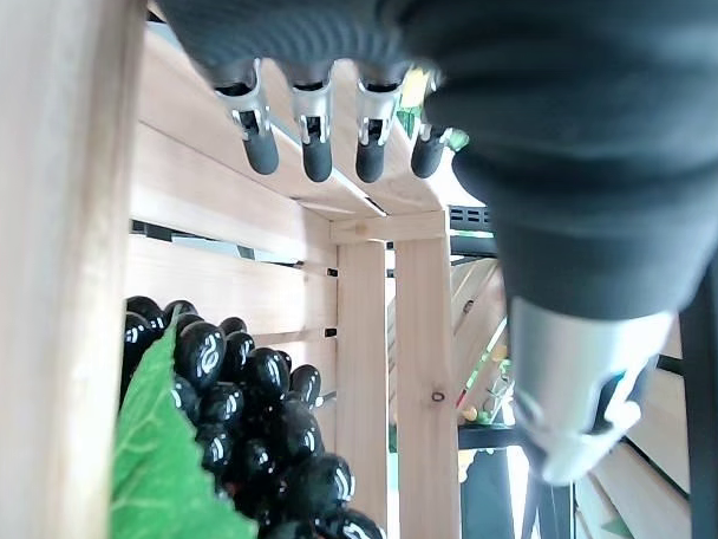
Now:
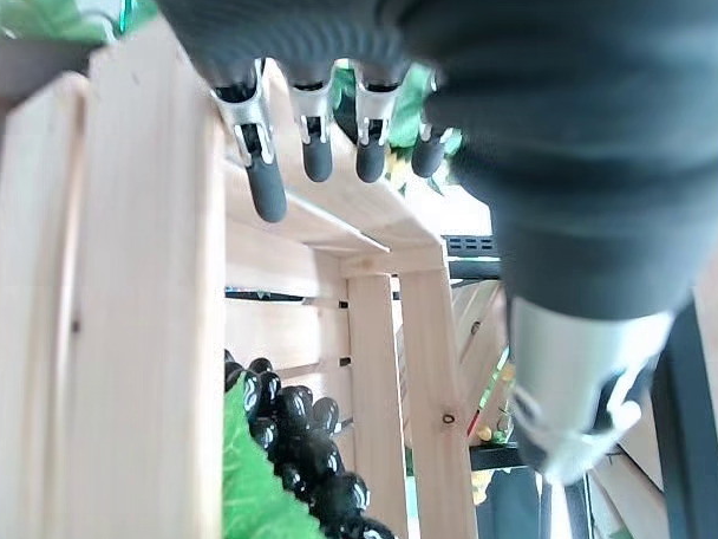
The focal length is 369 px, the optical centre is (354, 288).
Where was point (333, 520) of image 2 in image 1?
[307, 513]
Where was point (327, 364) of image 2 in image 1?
[311, 333]
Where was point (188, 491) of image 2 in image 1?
[40, 489]
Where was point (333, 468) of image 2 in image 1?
[310, 447]
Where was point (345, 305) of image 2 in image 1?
[334, 273]
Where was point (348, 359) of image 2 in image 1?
[335, 331]
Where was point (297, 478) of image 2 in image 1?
[264, 457]
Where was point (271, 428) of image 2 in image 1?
[234, 395]
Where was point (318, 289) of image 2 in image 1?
[305, 251]
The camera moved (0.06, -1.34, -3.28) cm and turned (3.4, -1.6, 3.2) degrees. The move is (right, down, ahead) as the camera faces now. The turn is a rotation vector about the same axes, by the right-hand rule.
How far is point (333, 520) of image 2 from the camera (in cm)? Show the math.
Match in image 1: (307, 513)
Lens distortion: small
With the camera's turn undone = (307, 513) rotated by (-3.4, 1.6, -3.2) degrees = (329, 546)
Shift in y = 546 - 520 = 26 px
Pixels from centre = 546 - 288 = 258 px
Depth = (focal length * move down - pixels from centre * move ahead) / shift = (369 * (-1.34) - 258 * (-3.28)) / 26 = (-494.46 - (-846.24)) / 26 = 351.78 / 26 = 13.5 cm
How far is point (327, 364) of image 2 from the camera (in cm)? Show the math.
Match in image 1: (311, 333)
Lens distortion: small
With the camera's turn undone = (311, 333) rotated by (-3.4, 1.6, -3.2) degrees = (324, 357)
Shift in y = 357 - 364 = -7 px, too small to triangulate
Estimated depth ~ 41.1 cm
